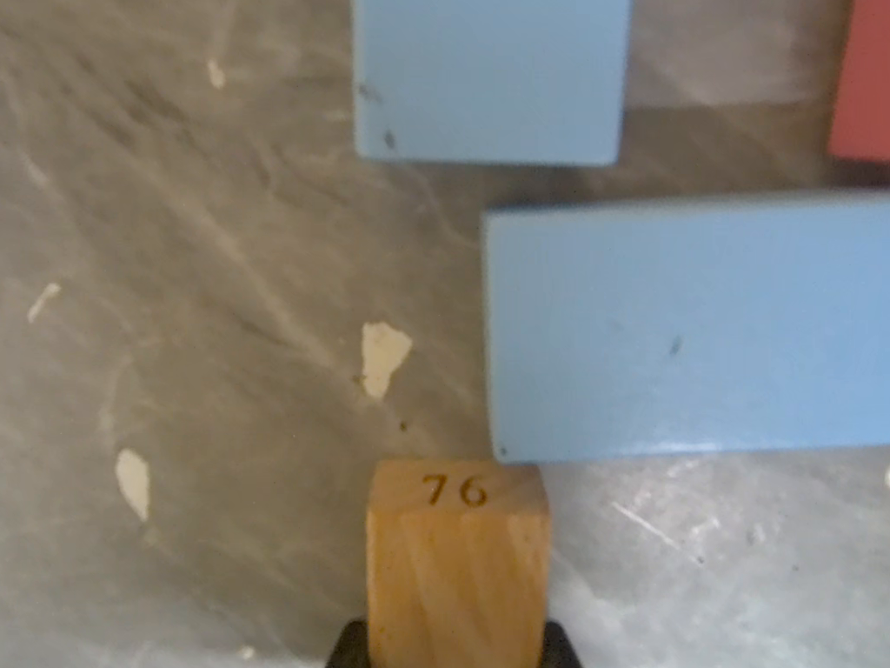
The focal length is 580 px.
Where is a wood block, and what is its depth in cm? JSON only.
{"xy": [457, 517], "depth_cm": 7.4}
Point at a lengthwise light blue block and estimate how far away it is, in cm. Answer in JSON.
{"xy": [781, 321], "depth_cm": 6.9}
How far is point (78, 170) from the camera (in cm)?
7.9
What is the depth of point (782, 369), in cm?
7.0
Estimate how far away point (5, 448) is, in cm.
9.0
